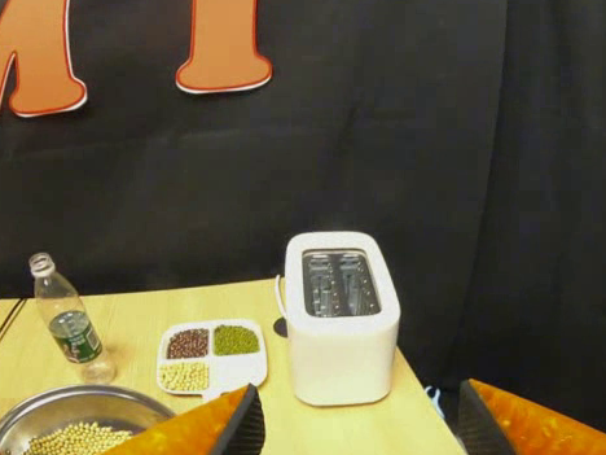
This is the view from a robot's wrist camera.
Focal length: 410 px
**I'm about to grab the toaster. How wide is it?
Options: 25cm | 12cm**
12cm

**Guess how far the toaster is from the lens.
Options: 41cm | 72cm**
41cm

